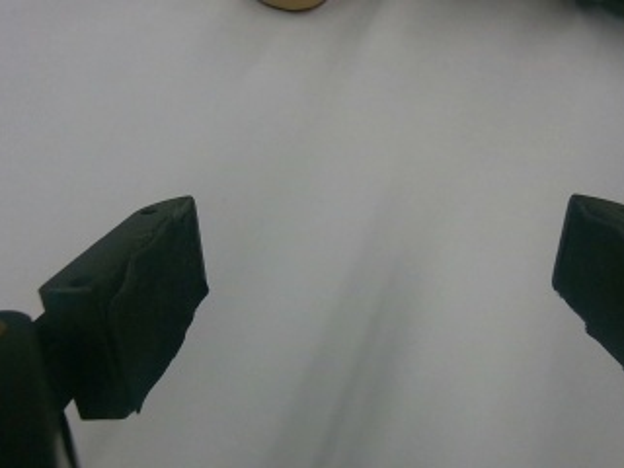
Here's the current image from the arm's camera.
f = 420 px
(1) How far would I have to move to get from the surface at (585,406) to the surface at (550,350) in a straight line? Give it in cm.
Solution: Estimated: 2.7 cm.
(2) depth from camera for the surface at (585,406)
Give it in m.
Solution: Its depth is about 0.177 m.
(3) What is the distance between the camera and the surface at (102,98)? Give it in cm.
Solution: Maybe 24.9 cm.
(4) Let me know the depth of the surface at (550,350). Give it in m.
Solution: It's about 0.188 m away.
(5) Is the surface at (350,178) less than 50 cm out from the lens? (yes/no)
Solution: yes
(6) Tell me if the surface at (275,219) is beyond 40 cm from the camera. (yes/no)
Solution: no
